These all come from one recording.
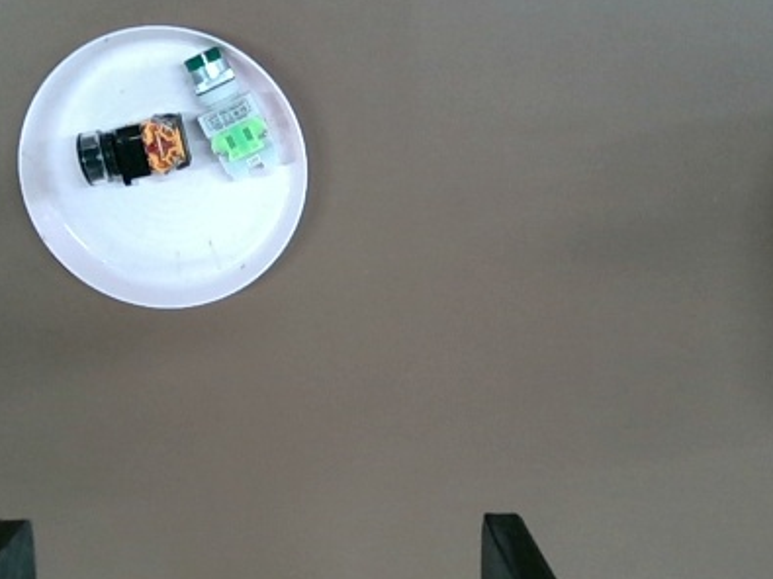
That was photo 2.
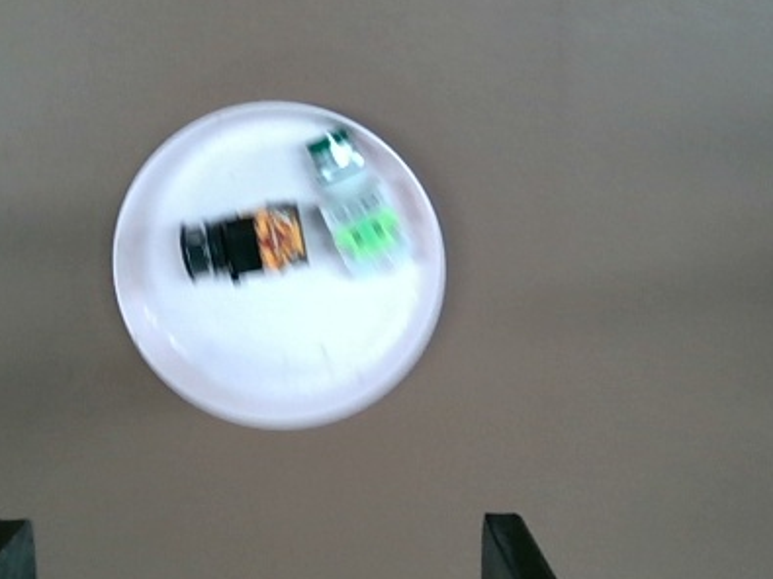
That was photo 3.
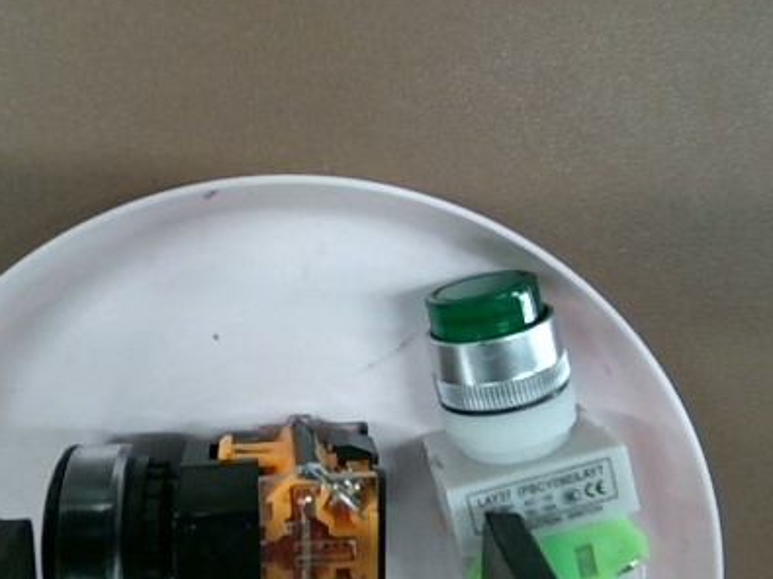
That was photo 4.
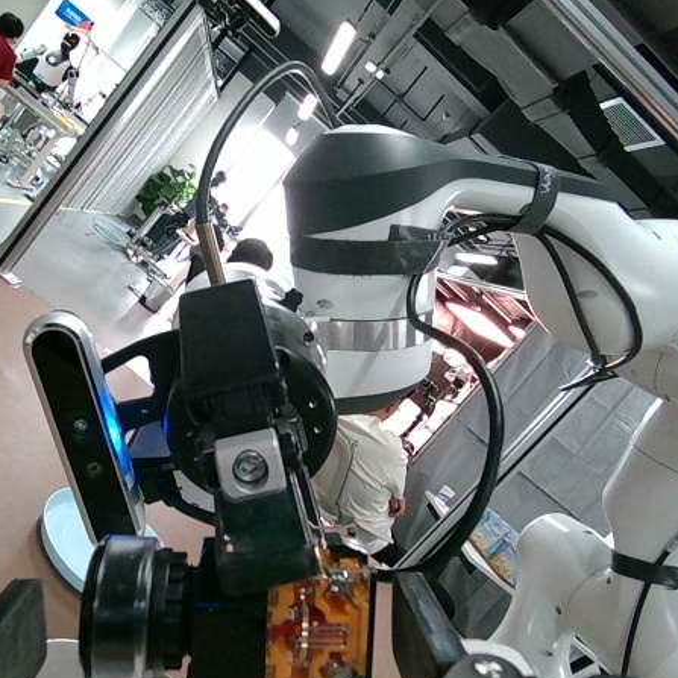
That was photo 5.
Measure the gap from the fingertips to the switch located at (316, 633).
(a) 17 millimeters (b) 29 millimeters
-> b
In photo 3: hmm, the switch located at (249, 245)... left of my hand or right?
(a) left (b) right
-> a
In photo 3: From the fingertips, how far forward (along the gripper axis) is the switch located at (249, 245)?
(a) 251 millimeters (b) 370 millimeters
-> a
